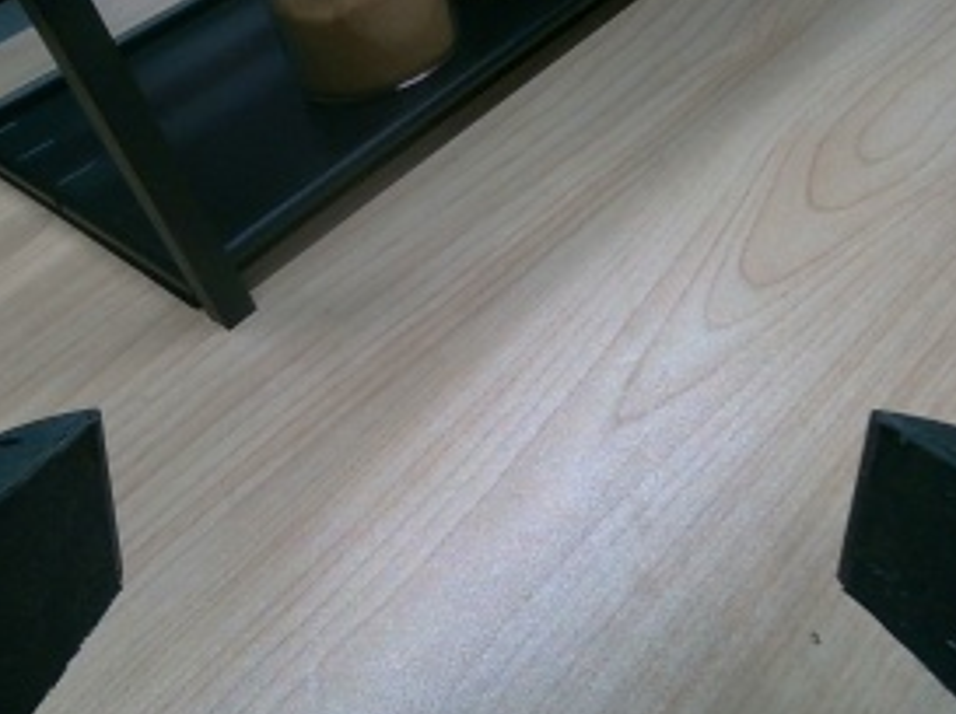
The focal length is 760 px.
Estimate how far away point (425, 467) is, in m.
0.14
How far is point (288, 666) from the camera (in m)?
0.12
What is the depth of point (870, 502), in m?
0.08
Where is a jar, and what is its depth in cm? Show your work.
Position in the image: (365, 22)
Endpoints: (285, 38), (453, 38)
Size in pixels = 453 - 285 = 168 px
True size ≈ 5.1 cm
Depth = focal length · true size / size in pixels = 760 · 5.1 / 168 = 23.1 cm
